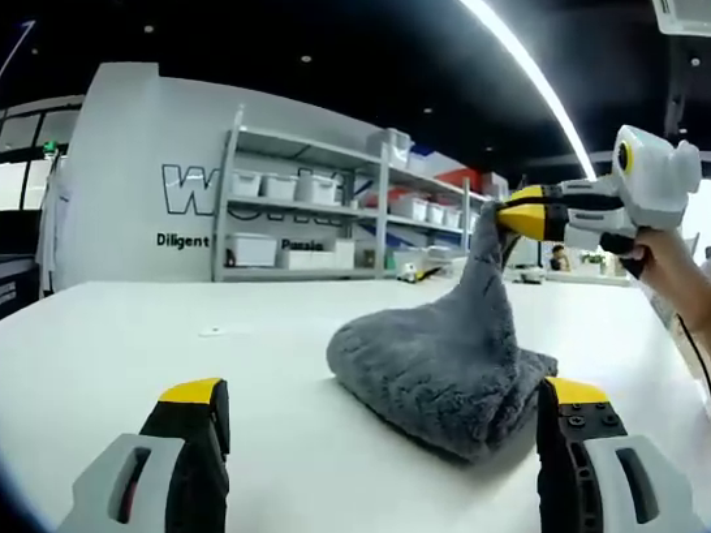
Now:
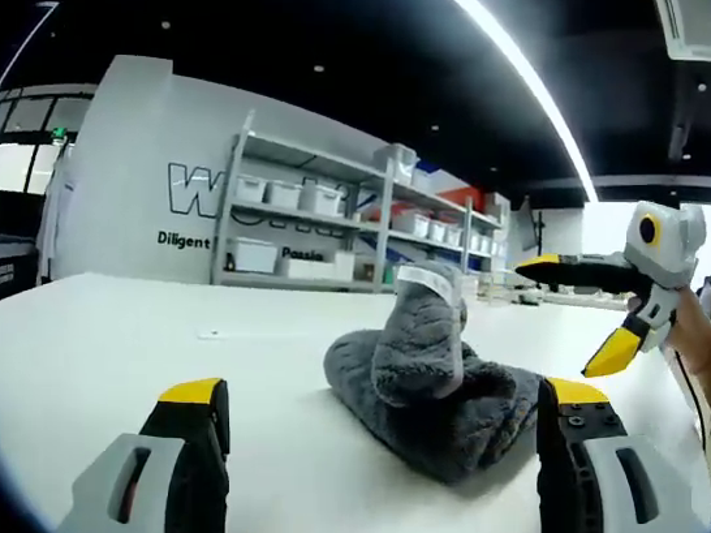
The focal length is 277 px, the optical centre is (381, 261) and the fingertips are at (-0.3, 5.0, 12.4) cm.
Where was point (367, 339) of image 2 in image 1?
[366, 323]
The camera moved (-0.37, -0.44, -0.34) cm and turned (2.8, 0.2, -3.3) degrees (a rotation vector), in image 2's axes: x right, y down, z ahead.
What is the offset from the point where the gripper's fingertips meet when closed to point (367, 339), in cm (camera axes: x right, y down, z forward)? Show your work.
Same point in image 1: (366, 323)
Lens distortion: small
Corrected for the turn = (366, 323) rotated by (-2.8, -0.2, 3.3) degrees = (361, 336)
Parallax in x = 361 − 367 = -6 px, too small to triangulate
Depth by eye ≈ 25.3 cm
Right of the camera ≈ -1.2 cm
Down from the camera ≈ 7.3 cm
Offset = (right, down, depth) − fingertips = (-1.2, 7.3, 25.3) − (-0.3, 5.0, 12.4) = (-0.9, 2.3, 12.9) cm
Between the fingers? no
